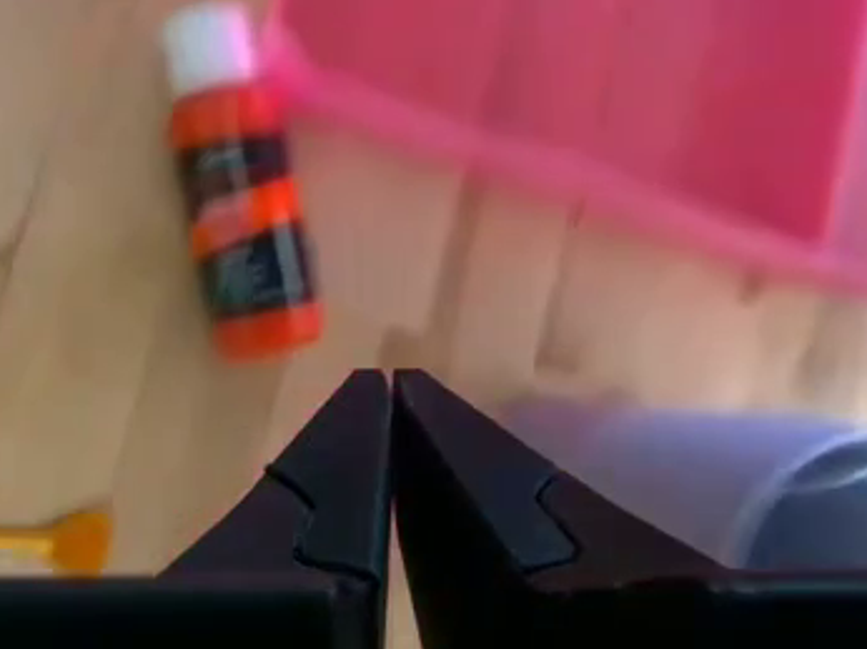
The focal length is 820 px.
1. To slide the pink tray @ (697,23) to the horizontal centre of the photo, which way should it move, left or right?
left
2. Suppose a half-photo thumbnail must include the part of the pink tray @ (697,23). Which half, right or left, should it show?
right
